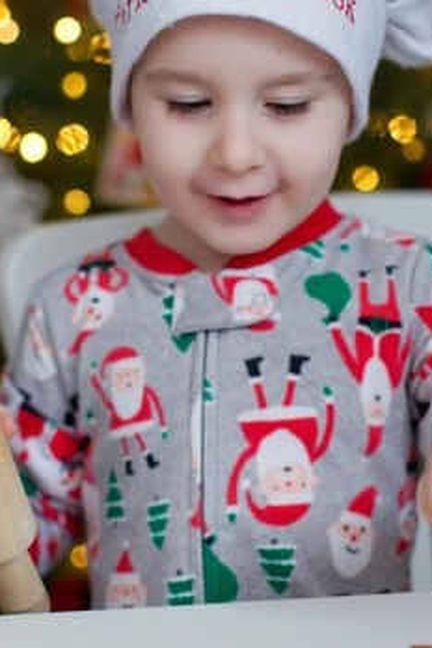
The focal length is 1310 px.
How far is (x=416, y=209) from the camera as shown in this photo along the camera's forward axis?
1142 mm

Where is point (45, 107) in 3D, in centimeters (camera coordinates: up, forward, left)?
(35, 213, 27)

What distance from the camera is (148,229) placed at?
1108 mm

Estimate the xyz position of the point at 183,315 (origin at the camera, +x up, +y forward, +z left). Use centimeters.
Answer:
(1, 103, 3)

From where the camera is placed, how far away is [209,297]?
1031mm

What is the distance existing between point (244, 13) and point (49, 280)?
335mm

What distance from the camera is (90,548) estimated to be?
3.59ft

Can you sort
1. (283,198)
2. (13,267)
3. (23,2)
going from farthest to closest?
(23,2), (13,267), (283,198)

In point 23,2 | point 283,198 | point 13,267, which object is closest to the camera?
point 283,198

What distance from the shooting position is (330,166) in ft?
3.14

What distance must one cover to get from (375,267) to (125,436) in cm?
24

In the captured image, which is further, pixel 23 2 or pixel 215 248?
pixel 23 2

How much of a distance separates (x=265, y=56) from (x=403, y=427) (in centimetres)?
32

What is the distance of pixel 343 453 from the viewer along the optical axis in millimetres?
1008

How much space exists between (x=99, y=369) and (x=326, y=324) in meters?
0.19

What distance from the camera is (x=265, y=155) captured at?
91 cm

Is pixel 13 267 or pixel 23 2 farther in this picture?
pixel 23 2

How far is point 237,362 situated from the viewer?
3.34ft

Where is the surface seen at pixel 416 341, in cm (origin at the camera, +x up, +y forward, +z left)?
(-1, 102, -16)

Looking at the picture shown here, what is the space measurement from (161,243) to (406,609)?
0.49 metres

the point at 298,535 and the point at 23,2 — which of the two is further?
the point at 23,2

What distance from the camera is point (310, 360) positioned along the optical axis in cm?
102

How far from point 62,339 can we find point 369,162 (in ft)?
3.87
